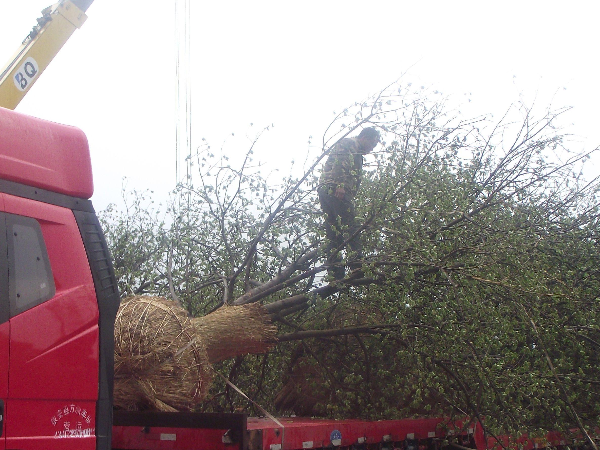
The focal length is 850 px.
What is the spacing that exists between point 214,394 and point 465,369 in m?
2.20

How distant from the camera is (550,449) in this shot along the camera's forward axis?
841 cm

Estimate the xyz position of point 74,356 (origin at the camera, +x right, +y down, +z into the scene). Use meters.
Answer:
(-1.22, 0.71, 4.55)

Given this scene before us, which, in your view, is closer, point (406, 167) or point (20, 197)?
point (20, 197)

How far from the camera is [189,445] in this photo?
575cm

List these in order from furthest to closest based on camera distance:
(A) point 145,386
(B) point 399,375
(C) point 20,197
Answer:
(B) point 399,375, (A) point 145,386, (C) point 20,197

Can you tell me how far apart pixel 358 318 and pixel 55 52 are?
16.9 ft

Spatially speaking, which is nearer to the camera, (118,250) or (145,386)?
(145,386)

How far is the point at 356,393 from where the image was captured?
24.8 ft

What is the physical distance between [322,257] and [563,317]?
89.8 inches

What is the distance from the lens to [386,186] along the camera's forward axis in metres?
7.49

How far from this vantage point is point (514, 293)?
691cm

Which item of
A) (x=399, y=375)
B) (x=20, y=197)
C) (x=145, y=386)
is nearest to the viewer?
(x=20, y=197)

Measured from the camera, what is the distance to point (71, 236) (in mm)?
4749

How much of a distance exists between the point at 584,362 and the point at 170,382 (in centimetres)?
426

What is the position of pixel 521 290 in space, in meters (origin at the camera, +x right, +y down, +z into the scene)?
(1.78, 0.53, 6.86)

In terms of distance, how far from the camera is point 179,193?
8320 millimetres

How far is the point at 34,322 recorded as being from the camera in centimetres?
433

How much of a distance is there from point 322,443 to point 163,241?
110 inches

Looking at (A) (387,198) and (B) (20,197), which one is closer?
(B) (20,197)

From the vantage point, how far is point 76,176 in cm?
493

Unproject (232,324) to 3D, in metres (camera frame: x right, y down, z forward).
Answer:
(-0.54, 0.79, 6.71)

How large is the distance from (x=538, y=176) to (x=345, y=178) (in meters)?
2.00
